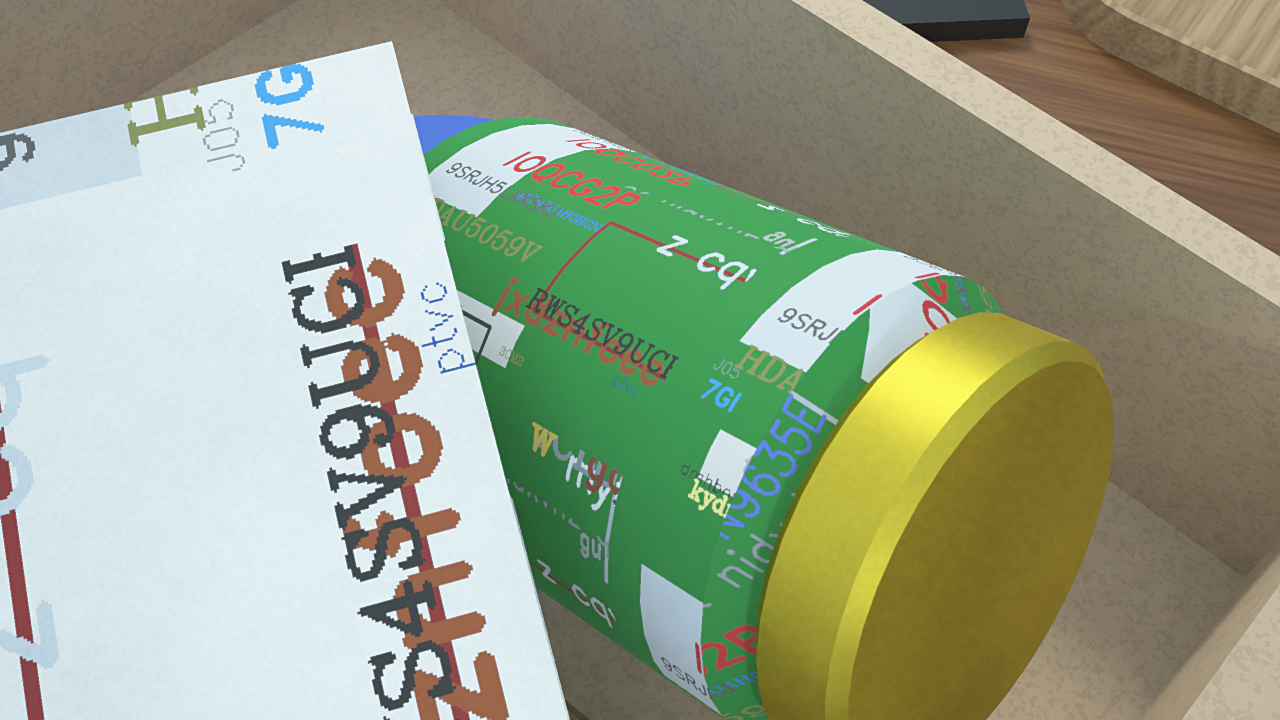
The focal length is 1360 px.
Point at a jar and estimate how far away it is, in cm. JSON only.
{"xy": [766, 434], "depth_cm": 16.8}
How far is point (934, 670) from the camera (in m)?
0.18
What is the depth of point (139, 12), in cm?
33.9
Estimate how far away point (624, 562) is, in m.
0.18
